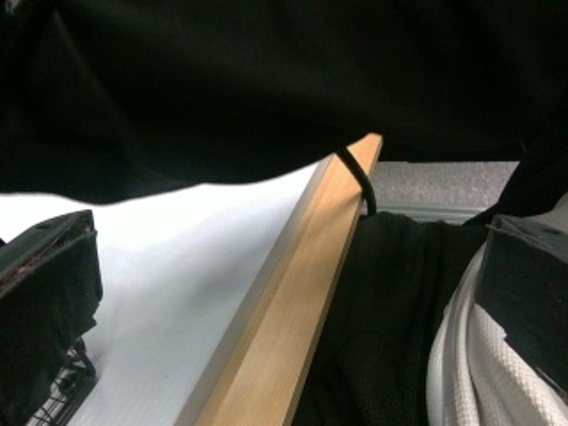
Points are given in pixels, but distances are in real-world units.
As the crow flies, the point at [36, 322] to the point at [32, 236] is 2 centimetres.
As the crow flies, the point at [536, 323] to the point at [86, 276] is 10 centimetres.
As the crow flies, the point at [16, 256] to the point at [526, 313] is 10 centimetres.
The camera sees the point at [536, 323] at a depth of 8 centimetres.
